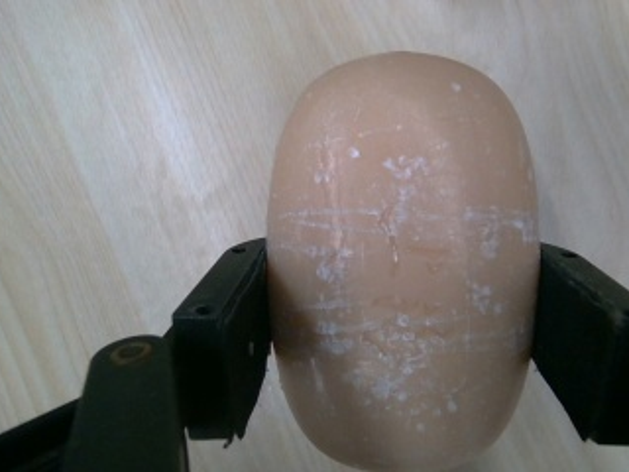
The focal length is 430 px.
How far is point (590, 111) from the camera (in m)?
0.136
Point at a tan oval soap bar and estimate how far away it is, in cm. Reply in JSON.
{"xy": [403, 242], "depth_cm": 7.4}
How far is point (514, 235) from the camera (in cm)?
7.8
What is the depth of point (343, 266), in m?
0.075
